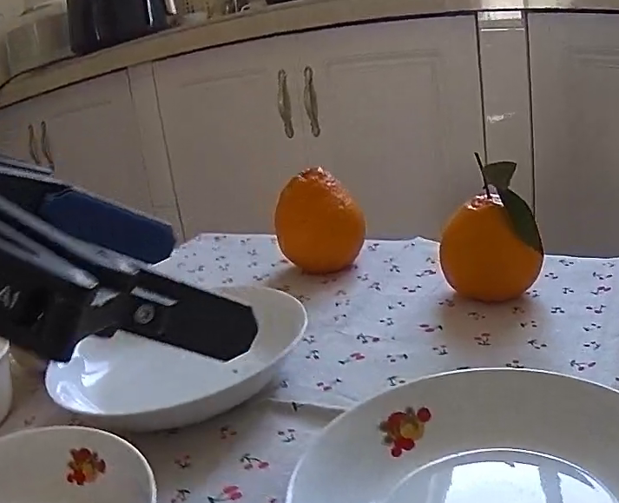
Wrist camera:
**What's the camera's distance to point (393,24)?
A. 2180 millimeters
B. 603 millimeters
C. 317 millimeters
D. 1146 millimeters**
D.

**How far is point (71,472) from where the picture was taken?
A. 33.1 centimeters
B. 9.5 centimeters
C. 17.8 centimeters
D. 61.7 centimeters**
A.

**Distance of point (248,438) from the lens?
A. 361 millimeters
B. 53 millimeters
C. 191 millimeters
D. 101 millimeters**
A.

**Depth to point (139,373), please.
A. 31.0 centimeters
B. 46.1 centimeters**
B.

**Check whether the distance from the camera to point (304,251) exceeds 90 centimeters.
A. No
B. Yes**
A.

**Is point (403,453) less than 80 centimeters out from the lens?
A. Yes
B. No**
A.

